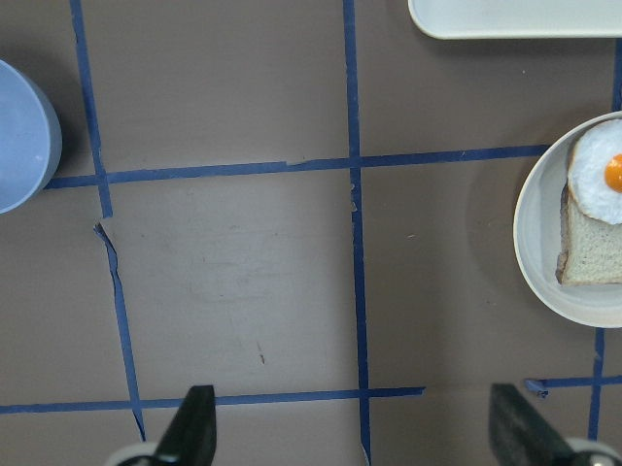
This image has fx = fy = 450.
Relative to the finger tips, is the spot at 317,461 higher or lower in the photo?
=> Lower.
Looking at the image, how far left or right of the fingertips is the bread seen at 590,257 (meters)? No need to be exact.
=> 0.24 m to the right.
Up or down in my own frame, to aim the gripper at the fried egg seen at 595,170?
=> Up.
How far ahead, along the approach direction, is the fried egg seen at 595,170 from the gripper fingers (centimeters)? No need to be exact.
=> Around 25 cm.
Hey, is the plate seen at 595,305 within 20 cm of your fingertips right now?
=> No.
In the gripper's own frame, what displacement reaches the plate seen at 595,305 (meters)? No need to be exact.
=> 0.26 m to the right, 0.04 m down and 0.28 m forward.
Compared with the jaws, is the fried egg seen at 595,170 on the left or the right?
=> Right.
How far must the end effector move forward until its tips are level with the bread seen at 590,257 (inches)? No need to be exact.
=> Around 10 in.
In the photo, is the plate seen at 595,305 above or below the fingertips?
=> Above.
